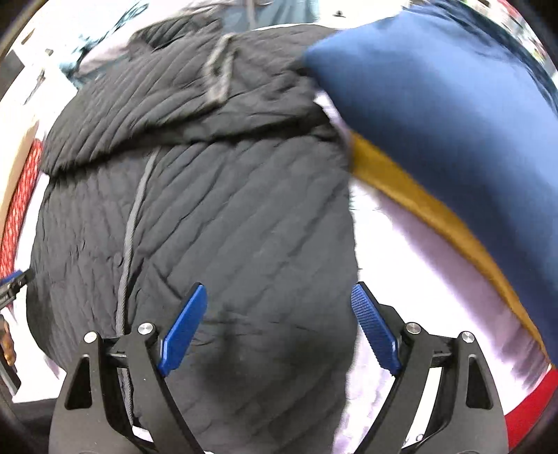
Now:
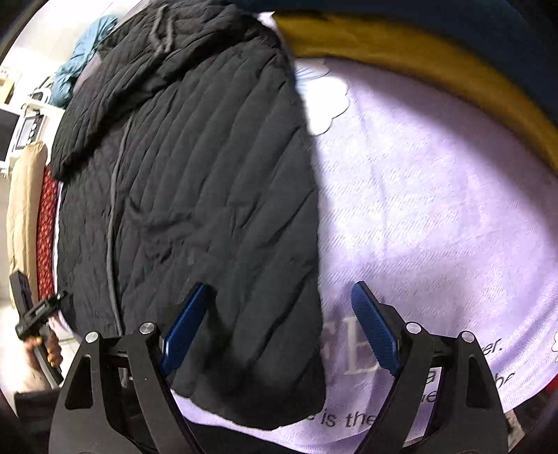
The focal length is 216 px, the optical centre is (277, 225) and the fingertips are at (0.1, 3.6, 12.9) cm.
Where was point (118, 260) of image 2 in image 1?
[130, 321]
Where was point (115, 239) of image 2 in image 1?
[128, 298]
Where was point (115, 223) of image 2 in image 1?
[130, 282]
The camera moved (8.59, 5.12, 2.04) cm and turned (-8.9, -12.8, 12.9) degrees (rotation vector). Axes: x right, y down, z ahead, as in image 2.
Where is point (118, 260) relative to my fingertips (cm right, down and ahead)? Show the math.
In image 1: (130, 321)
Lens distortion: too large to triangulate
Depth ≈ 17.7 cm
Right of the camera ≈ -16.6 cm
Down from the camera ≈ 3.6 cm
Offset = (right, down, depth) − fingertips = (-16.6, 3.6, 17.7) − (0.1, 3.6, 12.9) = (-16.7, 0.0, 4.8) cm
Between the fingers? no
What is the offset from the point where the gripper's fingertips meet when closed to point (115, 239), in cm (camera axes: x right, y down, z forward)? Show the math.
In image 1: (128, 298)
Lens distortion: too large to triangulate
Depth ≈ 18.0 cm
Right of the camera ≈ -17.0 cm
Down from the camera ≈ 1.5 cm
Offset = (right, down, depth) − fingertips = (-17.0, 1.5, 18.0) − (0.1, 3.6, 12.9) = (-17.1, -2.1, 5.1) cm
Between the fingers? no
